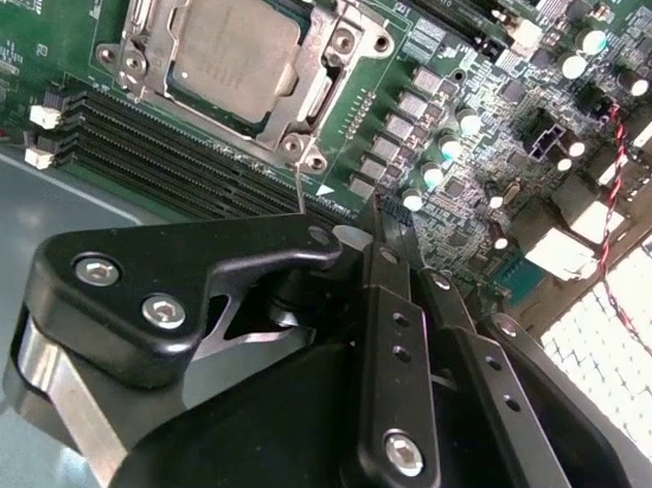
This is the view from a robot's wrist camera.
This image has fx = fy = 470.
> What's the range from the camera to the thin metal locking lever at (300, 188)? I need it in millimetres.
About 212 millimetres
> Is the silvery cpu cover at (343, 47) more distant from the camera than 400 millimetres? Reply YES or NO.
NO
> How far from the silvery cpu cover at (343, 47) is the thin metal locking lever at (300, 188)? I need it in millimetres.
About 64 millimetres
